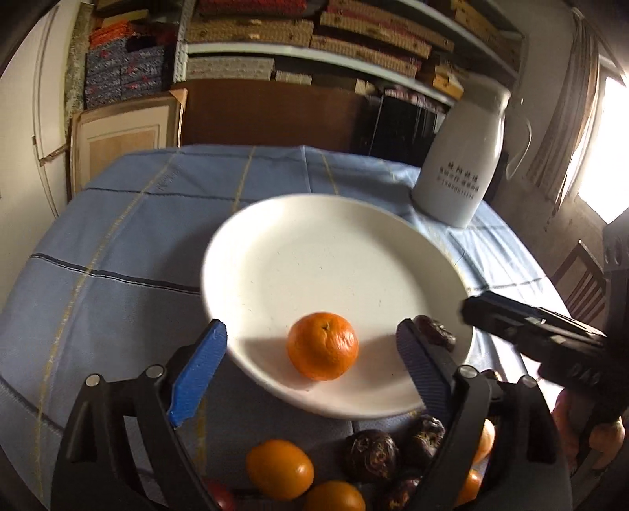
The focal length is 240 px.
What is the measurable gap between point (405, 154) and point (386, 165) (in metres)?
0.611

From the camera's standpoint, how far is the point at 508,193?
1101 mm

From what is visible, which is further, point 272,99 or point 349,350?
point 272,99

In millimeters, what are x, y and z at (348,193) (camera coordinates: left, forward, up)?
(-63, 397, 111)

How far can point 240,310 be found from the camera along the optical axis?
0.593 ft

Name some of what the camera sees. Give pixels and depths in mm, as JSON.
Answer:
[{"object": "round orange mandarin", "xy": [322, 346], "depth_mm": 133}, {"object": "white ceramic plate", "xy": [315, 244], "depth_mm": 266}]

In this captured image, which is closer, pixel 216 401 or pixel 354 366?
pixel 216 401

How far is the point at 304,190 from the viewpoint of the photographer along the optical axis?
37.5 cm

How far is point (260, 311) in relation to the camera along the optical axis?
191 mm

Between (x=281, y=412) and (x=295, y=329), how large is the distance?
61 millimetres

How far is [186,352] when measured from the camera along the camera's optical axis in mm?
80

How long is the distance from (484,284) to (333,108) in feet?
3.171

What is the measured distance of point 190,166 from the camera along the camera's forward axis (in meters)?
0.372

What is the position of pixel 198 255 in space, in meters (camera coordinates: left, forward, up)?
(0.116, 0.229, 0.004)

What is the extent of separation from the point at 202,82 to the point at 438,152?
3.184 ft

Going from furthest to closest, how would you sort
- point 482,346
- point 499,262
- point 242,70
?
1. point 242,70
2. point 499,262
3. point 482,346

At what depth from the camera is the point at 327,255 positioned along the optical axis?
25.7 cm

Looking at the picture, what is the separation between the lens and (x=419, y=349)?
0.086 m
